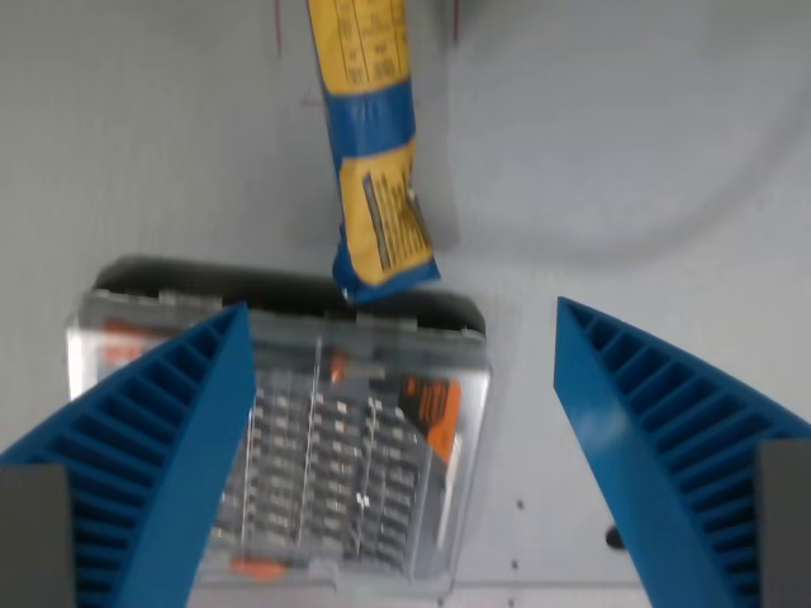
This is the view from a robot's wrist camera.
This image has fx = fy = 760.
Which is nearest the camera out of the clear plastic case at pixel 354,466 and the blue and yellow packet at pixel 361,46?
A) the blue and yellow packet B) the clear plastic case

A) the blue and yellow packet

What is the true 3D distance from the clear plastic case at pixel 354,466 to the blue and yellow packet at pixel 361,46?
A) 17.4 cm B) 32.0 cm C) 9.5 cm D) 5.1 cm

A) 17.4 cm

